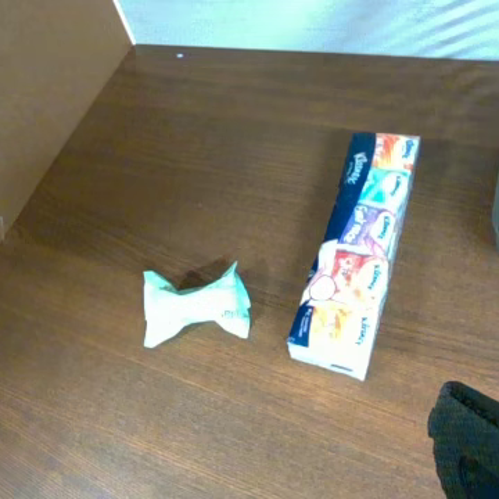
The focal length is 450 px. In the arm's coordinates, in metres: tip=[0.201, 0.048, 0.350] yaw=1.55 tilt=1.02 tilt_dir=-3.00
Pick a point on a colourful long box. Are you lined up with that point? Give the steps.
Colourful long box: pixel (331, 337)
Spot straight below the gripper: (315, 494)
Error right in the image: about 0.031 m
Error up in the image: about 0.123 m
Image right, in the arm's axes = (cos(yaw), sin(yaw)) = (cos(1.55), sin(1.55)) = (0.021, 1.000)
Image up, in the arm's axes = (-sin(yaw), cos(yaw)) = (-1.000, 0.021)
Move = error right * image right + error up * image up = 0.031 * (0.021, 1.000) + 0.123 * (-1.000, 0.021) = (-0.122, 0.034) m
Target = tip + move = (0.201, 0.048) + (-0.122, 0.034) = (0.079, 0.082) m
Length of the move = sqrt((-0.122)^2 + 0.034^2) = 0.127 m
Lined up (within 0.02 m)? 0.127 >= 0.02, so no
